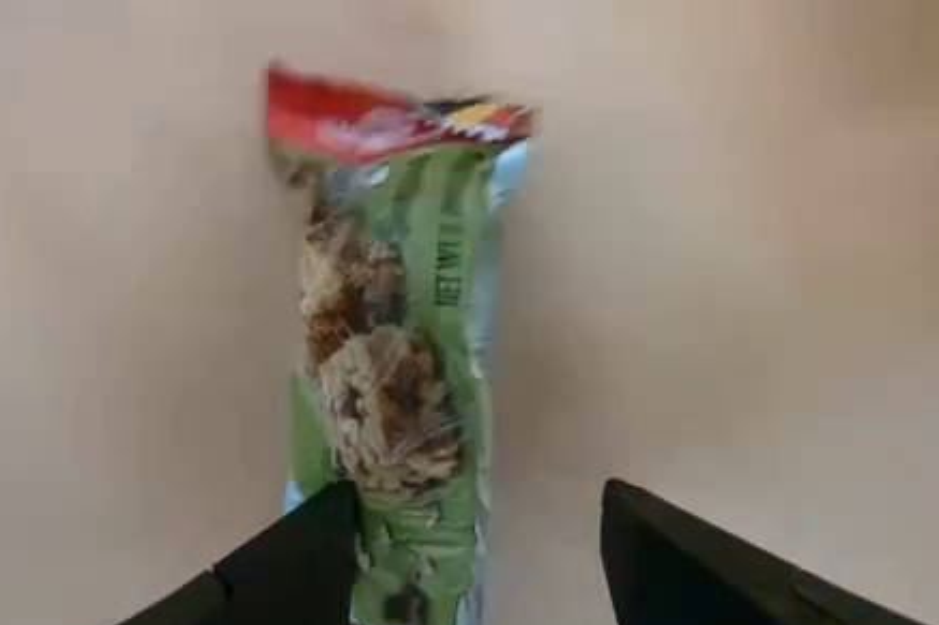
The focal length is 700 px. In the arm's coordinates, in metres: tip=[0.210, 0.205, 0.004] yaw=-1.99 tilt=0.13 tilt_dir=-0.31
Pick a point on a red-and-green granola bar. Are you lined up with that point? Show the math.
Red-and-green granola bar: at (405, 368)
Going straight down, the gripper lands at: (476, 506)
Error right in the image ≈ -0.011 m
Error up in the image ≈ 0.023 m
Image right, in the arm's axes = (cos(yaw), sin(yaw)) = (cos(-1.99), sin(-1.99)) = (-0.407, -0.913)
Image up, in the arm's axes = (-sin(yaw), cos(yaw)) = (0.913, -0.407)
Move = error right · image right + error up · image up = -0.011 · (-0.407, -0.913) + 0.023 · (0.913, -0.407) = (0.025, 0.001) m
New position = tip + move = (0.210, 0.205) + (0.025, 0.001) = (0.235, 0.206) m
Distance to move = √(0.025² + 0.001²) = 0.025 m
Lined up (within 0.02 m)? 0.025 ≥ 0.02, so no
